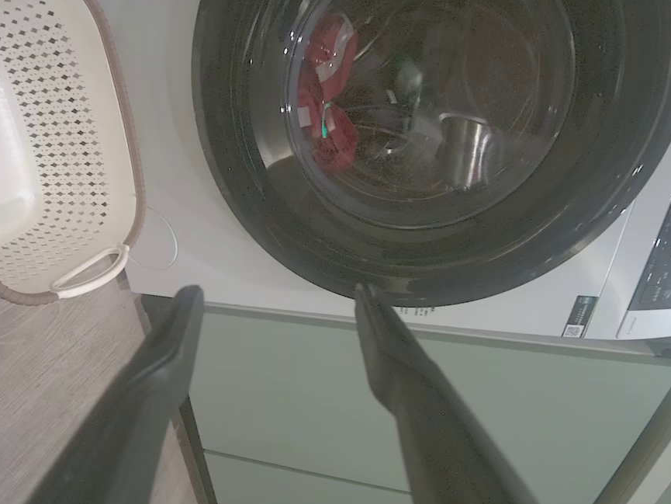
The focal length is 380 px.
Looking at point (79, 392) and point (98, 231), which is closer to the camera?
point (98, 231)

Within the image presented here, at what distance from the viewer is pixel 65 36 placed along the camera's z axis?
1.354 feet

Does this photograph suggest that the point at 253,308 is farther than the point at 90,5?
Yes

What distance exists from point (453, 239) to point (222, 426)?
2.117 feet

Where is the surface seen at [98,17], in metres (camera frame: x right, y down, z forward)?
(-0.264, -0.265, 0.406)

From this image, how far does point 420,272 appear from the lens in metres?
0.521

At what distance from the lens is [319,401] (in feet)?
2.357

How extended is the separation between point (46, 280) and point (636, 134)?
0.627 meters

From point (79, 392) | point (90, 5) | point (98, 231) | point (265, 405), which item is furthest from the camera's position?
point (265, 405)

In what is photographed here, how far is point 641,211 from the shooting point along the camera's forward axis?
0.484 meters

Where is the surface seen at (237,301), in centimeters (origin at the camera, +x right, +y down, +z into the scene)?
(-16.5, 8.4, 62.7)

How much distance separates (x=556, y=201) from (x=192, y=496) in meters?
1.126

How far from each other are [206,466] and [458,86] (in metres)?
1.008

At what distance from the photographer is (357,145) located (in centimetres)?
59.7

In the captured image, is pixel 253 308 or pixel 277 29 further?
pixel 253 308

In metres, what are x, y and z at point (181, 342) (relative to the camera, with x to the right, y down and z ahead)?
(-0.035, 0.021, 0.082)

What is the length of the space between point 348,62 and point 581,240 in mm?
376

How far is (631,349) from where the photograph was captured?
0.584 m

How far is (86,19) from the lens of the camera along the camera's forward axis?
15.86 inches

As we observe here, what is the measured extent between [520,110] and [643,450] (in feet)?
2.124

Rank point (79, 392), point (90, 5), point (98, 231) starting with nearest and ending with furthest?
1. point (90, 5)
2. point (98, 231)
3. point (79, 392)

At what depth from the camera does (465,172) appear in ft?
1.735

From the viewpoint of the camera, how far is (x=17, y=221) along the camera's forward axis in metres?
0.453
